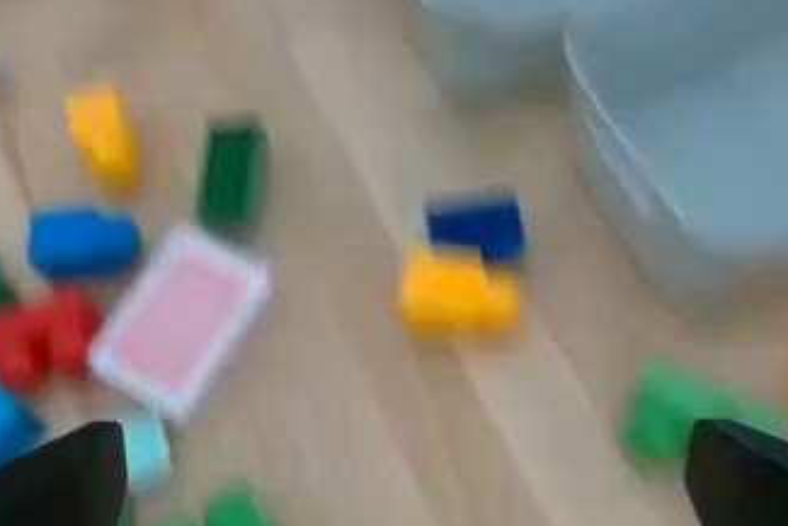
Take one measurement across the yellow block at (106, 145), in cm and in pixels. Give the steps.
True span ≈ 6.4 cm
Edge pixels: (88, 91), (121, 190)
Span in the image = √((121 - 88)² + (190 - 91)²) = 104 px
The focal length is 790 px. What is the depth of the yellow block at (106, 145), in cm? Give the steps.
Distance = focal length × true span / span in the image = 790 × 6.4 / 104 = 48.6 cm
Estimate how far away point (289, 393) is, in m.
0.407
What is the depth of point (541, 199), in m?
0.424
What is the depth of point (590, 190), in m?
0.414
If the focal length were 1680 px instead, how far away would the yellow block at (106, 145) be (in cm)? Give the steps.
Distance = focal length × true span / span in the image = 1680 × 6.4 / 104 = 103.4 cm
